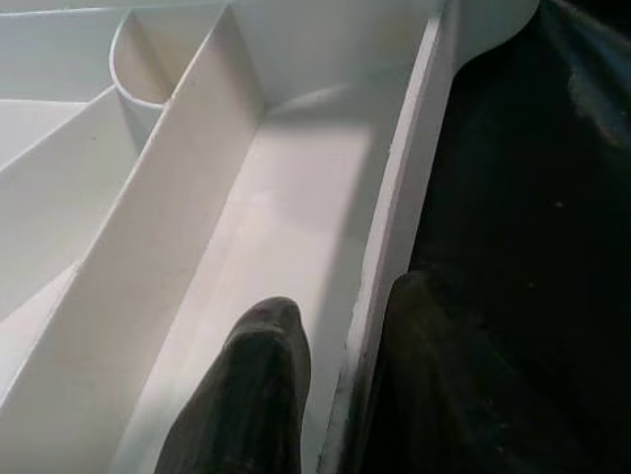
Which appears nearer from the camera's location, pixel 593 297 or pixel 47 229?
pixel 593 297

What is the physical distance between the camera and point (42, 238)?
0.514 ft

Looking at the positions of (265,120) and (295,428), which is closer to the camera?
(295,428)

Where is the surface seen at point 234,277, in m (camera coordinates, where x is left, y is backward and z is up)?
(0.022, -0.145, -0.011)

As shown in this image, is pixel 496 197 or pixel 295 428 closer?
pixel 295 428

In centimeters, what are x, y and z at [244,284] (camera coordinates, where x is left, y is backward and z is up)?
(1.9, -14.3, -1.3)

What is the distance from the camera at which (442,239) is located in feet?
0.429

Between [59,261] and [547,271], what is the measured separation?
0.136 metres

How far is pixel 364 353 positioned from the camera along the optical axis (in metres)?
0.082

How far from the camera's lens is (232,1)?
0.163 metres

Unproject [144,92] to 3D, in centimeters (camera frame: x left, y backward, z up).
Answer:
(5.8, -17.9, 4.9)

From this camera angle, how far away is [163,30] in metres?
0.175

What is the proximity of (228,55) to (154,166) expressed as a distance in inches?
1.94

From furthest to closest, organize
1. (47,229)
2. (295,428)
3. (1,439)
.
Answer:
1. (47,229)
2. (1,439)
3. (295,428)

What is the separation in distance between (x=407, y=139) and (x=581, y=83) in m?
0.075

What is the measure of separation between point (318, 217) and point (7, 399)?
0.287 feet

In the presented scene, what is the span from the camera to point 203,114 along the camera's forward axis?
0.503ft

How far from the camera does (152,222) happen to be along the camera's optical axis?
134 millimetres

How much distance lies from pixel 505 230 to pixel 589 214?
0.062 feet

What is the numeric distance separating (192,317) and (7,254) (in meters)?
0.060

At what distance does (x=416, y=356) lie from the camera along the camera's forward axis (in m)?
0.075

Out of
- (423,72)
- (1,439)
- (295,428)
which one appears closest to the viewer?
(295,428)

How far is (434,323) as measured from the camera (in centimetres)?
7.5
